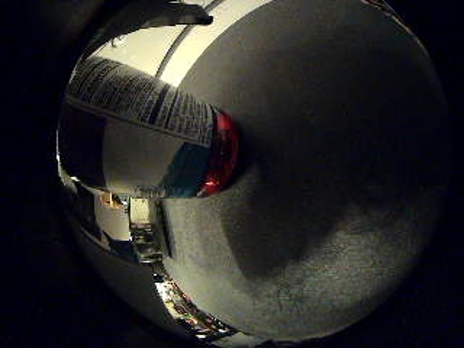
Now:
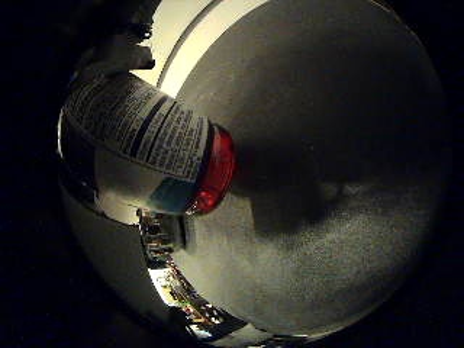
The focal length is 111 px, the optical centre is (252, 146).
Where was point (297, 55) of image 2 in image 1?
[236, 83]
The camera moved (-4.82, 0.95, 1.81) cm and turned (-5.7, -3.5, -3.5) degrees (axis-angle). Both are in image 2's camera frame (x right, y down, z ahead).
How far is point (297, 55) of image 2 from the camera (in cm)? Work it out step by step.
Match in image 1: (236, 83)
Lens distortion: too large to triangulate
Estimated depth ≈ 8.0 cm
